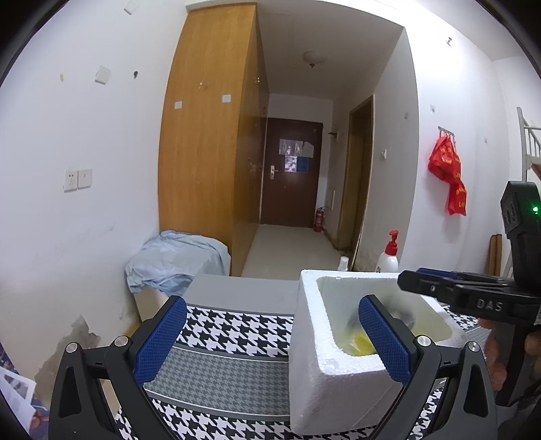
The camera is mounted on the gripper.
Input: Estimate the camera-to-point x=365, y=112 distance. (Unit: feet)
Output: Roughly 6.6 feet.
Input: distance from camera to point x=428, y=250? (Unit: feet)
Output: Roughly 4.3 feet.
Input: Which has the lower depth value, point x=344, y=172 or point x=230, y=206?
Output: Point x=230, y=206.
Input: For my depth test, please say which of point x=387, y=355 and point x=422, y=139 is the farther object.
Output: Point x=422, y=139.
